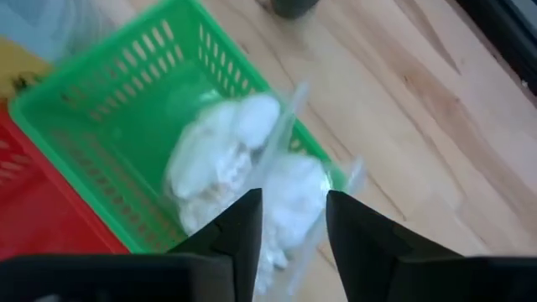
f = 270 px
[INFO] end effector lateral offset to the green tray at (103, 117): Left: 125 millimetres
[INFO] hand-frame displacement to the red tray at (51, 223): Left: 159 millimetres / down: 54 millimetres / forward: 58 millimetres
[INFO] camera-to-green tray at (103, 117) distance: 186 millimetres
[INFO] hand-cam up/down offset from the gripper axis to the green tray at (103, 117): Up: 12 millimetres
